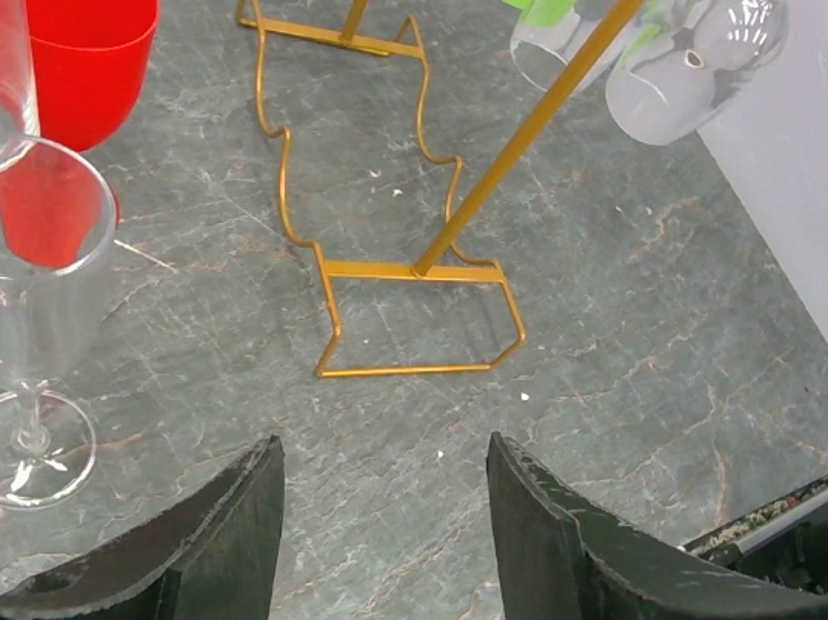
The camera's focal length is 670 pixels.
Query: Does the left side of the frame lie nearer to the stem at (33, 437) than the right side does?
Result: yes
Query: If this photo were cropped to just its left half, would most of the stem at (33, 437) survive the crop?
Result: yes
